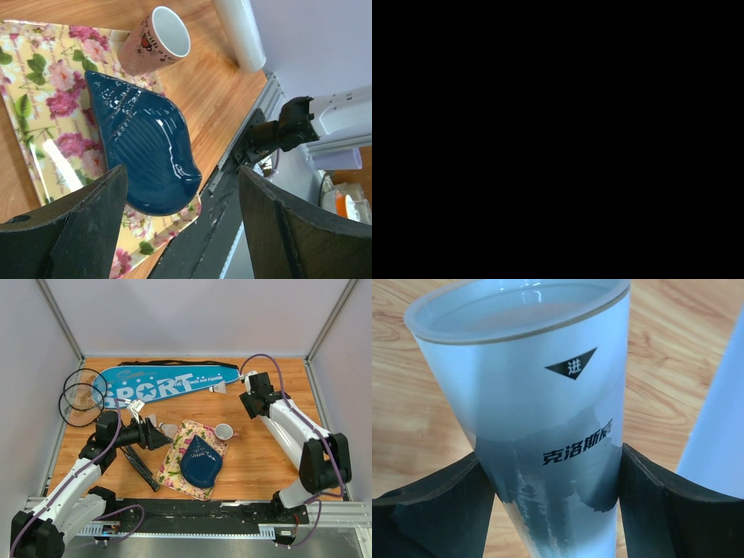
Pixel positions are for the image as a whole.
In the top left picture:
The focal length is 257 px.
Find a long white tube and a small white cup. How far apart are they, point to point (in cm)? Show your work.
Long white tube: at (236, 31), depth: about 52.6 cm
Small white cup: at (156, 39), depth: about 30.0 cm
Gap in the image plane: about 17.7 cm
Depth gap = 52.6 - 30.0 = 22.6 cm
Total distance = sqrt(gap in the image plane^2 + depth gap^2) = sqrt(17.7^2 + 22.6^2) = 28.7 cm
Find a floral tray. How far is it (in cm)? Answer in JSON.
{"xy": [12, 66], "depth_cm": 26.1}
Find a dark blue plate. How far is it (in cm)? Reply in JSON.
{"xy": [148, 149], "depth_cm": 34.3}
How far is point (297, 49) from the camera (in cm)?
73.3
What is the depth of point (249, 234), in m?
0.12
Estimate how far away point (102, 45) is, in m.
0.35
